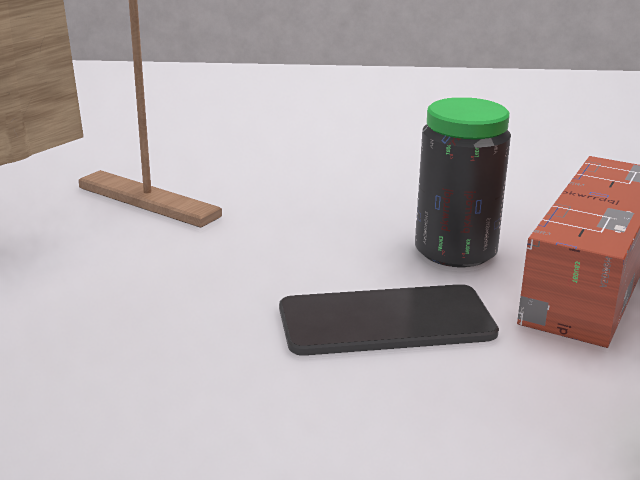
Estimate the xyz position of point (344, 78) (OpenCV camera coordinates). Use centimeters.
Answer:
(3.5, -22.8, 127.6)

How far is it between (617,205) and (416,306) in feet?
0.582

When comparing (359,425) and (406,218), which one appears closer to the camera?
(359,425)

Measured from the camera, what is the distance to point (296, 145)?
1.030 m

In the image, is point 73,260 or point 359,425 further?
point 73,260

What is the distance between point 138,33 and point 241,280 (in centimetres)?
24.5

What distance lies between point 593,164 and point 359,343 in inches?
11.33

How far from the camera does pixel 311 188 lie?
36.14 inches

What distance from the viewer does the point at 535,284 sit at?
0.665 metres

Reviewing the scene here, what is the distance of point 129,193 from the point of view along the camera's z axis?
87.0cm

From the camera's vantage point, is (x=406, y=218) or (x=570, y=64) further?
(x=570, y=64)

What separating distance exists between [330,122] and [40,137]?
17.62 inches

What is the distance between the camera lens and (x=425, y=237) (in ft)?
2.518

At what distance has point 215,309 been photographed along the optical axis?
2.297ft

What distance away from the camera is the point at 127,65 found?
1.321m

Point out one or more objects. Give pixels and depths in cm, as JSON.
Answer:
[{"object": "jar", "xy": [462, 181], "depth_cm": 72.8}]

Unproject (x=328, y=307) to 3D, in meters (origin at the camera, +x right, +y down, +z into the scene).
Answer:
(0.006, 0.051, 0.689)

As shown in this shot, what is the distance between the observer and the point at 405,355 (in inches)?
25.45
